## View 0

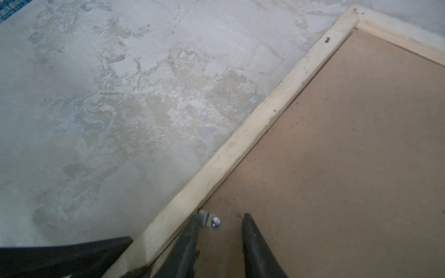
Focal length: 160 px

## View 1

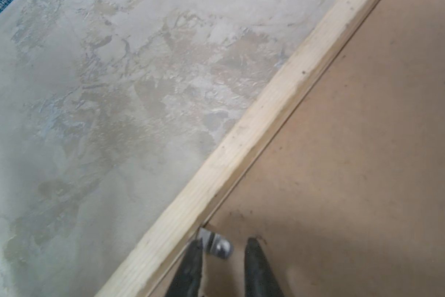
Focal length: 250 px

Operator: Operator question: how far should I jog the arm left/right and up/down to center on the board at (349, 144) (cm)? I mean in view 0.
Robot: right 9.7 centimetres and up 3.1 centimetres
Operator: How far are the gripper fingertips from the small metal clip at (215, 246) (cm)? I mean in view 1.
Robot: 1.4 centimetres
